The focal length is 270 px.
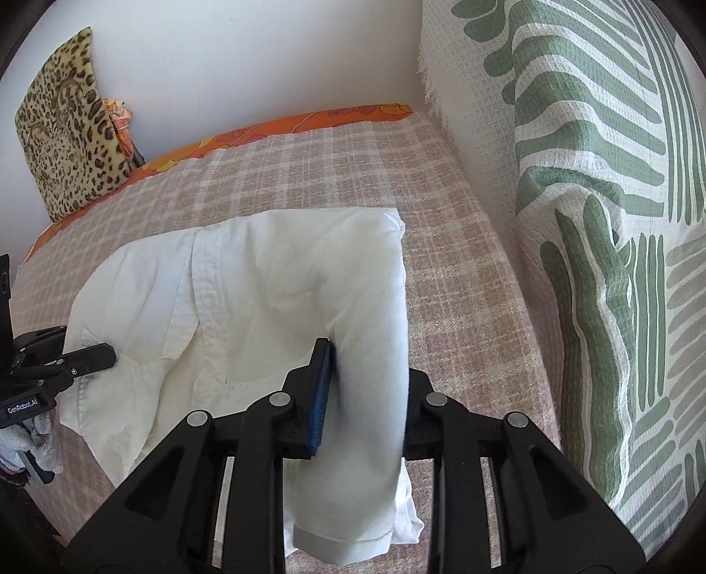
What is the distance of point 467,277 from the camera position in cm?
18.6

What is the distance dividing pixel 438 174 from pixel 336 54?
0.257 meters

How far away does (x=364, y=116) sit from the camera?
12.67 inches

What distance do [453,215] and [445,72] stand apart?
0.642ft

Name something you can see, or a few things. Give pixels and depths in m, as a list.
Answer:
- plaid-covered bed [450,274]: 0.189 m
- white shirt [247,309]: 0.151 m

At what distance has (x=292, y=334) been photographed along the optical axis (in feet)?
0.458

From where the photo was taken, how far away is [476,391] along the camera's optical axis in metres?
0.148

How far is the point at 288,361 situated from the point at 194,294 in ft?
0.266

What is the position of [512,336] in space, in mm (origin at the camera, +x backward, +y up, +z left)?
(-159, -38, -107)

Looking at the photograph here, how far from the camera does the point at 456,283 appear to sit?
185 millimetres

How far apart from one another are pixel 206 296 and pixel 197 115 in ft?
1.242

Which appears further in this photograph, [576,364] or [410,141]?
[410,141]

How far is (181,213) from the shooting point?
259 millimetres

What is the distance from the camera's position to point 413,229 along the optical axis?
21.2 cm

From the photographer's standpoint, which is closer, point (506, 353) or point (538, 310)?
point (506, 353)

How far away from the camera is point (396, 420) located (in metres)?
0.075

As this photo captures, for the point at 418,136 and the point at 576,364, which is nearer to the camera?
the point at 576,364

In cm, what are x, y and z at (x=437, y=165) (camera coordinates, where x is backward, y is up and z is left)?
(-24.6, 11.3, -8.2)
